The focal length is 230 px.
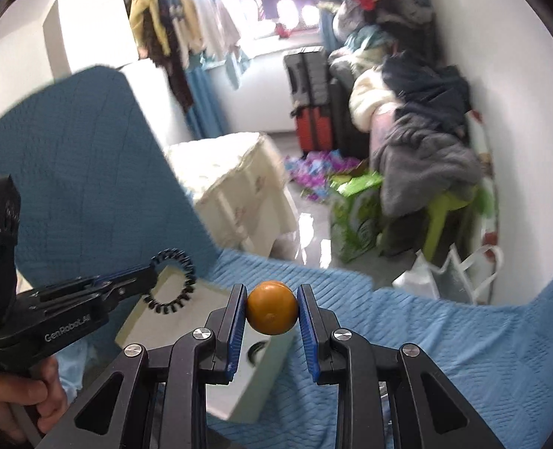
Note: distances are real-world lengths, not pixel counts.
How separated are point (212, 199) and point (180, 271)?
0.788ft

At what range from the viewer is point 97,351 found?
270 mm

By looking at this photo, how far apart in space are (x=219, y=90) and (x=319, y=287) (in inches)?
95.96

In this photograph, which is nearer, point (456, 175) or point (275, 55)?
point (456, 175)

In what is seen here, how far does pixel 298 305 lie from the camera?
0.112 meters

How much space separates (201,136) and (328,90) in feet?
5.350

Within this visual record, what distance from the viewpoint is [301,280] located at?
44.1cm

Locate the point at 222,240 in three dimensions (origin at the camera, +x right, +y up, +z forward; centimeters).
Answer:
(-14.7, -4.3, 61.6)

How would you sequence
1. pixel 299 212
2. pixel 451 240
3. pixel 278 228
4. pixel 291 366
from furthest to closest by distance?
1. pixel 299 212
2. pixel 278 228
3. pixel 451 240
4. pixel 291 366

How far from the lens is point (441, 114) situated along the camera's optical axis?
1.762 ft

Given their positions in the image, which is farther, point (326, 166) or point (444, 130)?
point (326, 166)

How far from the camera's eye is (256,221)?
780mm

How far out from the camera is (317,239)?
3.624 ft

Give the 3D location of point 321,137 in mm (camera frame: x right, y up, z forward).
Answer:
(316, 612, 1519)

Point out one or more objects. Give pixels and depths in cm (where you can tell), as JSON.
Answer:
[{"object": "blue quilted cover", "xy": [458, 348]}, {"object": "orange gourd-shaped ornament", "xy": [272, 308], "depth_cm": 10.3}]

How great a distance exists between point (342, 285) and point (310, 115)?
1.352m

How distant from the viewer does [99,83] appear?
0.811 ft

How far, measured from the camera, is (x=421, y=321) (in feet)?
1.023
